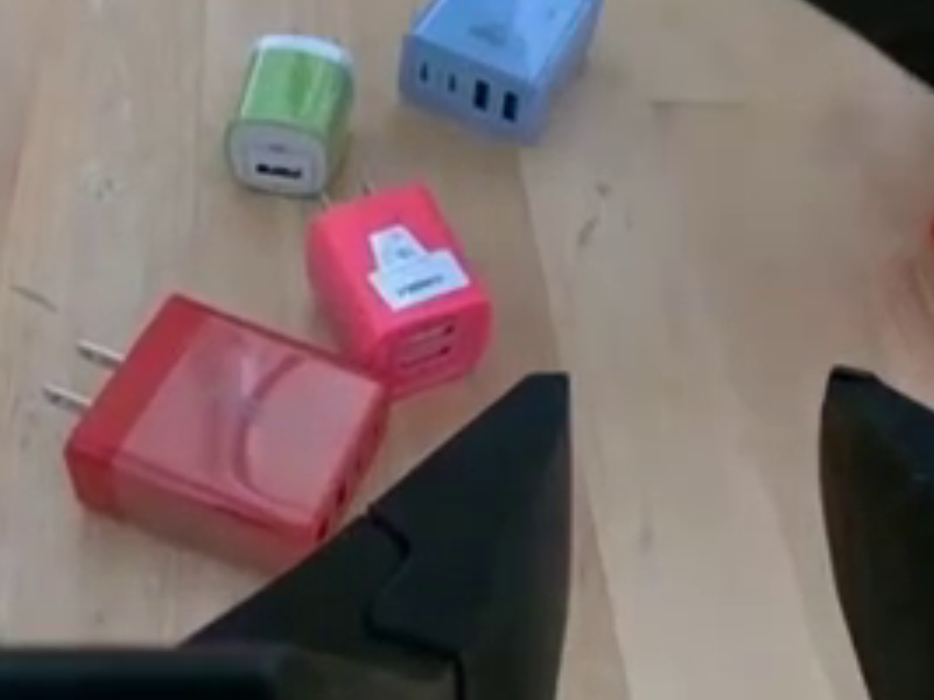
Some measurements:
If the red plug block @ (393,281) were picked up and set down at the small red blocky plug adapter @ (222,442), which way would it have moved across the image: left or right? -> Left.
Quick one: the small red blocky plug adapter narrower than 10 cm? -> Yes.
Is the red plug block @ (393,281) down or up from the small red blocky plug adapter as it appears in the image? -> Up.
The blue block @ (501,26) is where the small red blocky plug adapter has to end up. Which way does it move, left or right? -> Right.
